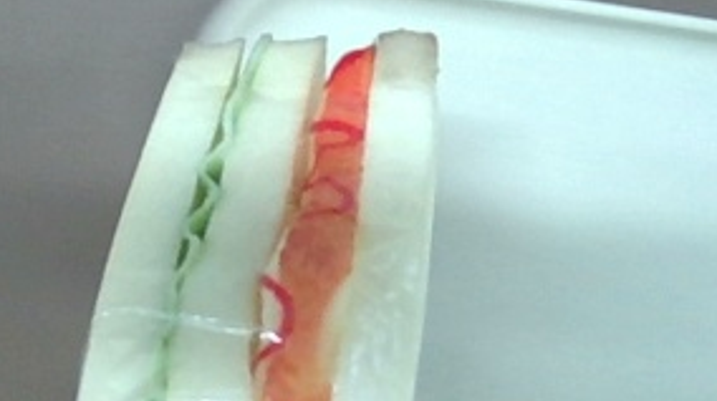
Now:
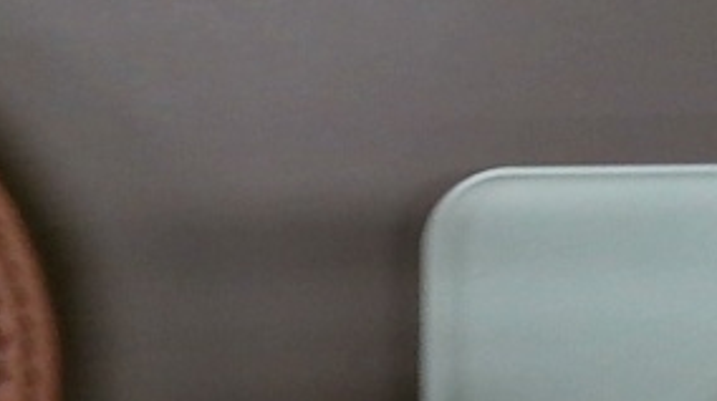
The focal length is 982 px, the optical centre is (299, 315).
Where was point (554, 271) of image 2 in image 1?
hidden
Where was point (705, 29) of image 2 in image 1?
out of view
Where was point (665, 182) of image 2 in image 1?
[576, 41]
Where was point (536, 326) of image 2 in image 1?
hidden
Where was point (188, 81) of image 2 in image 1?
out of view
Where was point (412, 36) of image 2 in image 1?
out of view
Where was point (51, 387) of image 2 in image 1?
out of view
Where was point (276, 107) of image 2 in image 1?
out of view
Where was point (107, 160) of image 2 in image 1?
out of view
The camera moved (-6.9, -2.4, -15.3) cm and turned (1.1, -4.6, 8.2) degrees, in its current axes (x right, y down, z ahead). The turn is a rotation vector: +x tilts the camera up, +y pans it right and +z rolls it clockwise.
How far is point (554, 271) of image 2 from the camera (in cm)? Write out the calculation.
Match in image 1: hidden, so can't triangulate
Estimated depth ≈ 42.4 cm
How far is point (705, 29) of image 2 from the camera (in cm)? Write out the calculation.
Match in image 1: out of view, so can't triangulate
Estimated depth ≈ 39.6 cm
